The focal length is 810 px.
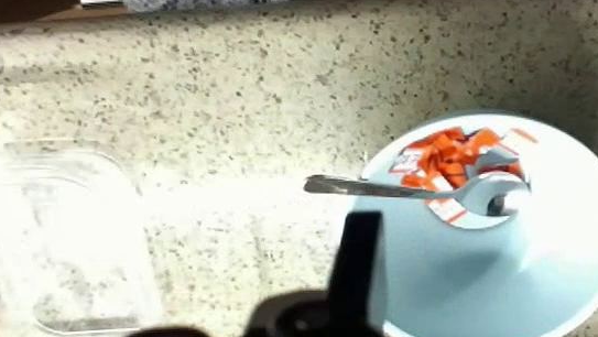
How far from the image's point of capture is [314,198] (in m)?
0.585

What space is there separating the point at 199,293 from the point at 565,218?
0.919ft

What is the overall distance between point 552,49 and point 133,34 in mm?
268

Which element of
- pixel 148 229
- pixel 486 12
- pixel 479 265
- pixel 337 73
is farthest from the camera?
pixel 148 229

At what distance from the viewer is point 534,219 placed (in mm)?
555

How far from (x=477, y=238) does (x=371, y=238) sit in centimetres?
45.0

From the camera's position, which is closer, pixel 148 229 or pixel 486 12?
pixel 486 12

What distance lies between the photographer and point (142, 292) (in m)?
0.640

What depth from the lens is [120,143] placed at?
1.904ft

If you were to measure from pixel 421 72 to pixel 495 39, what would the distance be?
0.053 m

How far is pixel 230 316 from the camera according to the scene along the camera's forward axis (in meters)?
0.645

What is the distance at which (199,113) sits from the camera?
22.13 inches

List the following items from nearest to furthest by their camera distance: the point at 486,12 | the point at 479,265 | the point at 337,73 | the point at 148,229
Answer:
the point at 486,12 < the point at 337,73 < the point at 479,265 < the point at 148,229

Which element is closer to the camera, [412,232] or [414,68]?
[414,68]

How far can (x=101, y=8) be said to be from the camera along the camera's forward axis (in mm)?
614

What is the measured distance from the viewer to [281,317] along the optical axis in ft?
0.385

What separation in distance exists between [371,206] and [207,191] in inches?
4.65

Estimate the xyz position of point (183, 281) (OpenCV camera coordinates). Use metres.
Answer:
(-0.083, 0.084, 0.633)

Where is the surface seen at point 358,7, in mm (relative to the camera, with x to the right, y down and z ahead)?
(38, -103, 519)

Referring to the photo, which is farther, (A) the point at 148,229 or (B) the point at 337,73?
(A) the point at 148,229

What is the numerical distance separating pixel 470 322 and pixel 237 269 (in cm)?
18.0

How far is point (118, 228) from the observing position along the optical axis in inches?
24.19

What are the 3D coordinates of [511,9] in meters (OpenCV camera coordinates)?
(0.135, -0.102, 0.500)
